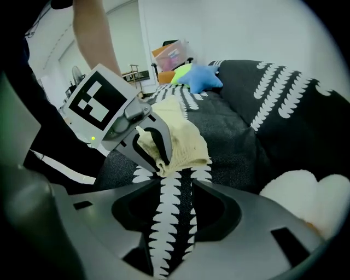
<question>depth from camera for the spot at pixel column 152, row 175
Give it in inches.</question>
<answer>about 6.7 in</answer>
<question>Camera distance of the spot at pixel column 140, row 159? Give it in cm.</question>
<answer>about 14.4 cm</answer>
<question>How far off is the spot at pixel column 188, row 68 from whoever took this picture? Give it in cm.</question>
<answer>about 63.2 cm</answer>
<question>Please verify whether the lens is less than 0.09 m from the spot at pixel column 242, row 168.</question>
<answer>no</answer>
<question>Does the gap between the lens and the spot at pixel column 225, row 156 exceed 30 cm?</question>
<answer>no</answer>
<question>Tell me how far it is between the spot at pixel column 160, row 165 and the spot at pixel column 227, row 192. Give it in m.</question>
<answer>about 0.136 m</answer>
